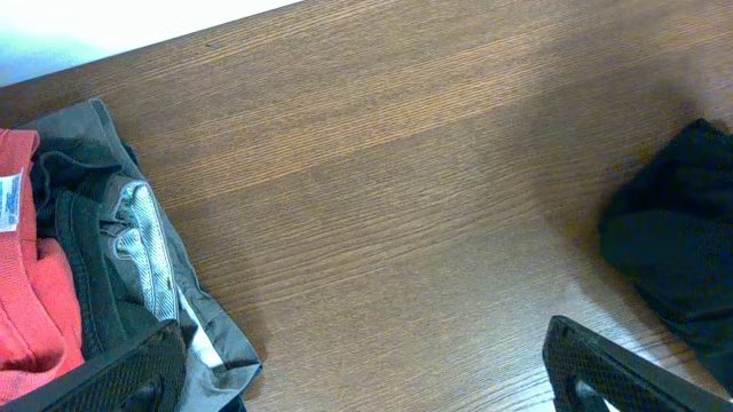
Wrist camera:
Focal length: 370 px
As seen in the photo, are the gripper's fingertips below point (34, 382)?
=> No.
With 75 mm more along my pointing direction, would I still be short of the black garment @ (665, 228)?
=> Yes.
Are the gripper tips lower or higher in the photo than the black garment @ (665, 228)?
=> Lower.
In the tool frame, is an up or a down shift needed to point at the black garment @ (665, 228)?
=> down
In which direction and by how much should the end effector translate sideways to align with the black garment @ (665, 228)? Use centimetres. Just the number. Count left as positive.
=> -24.0
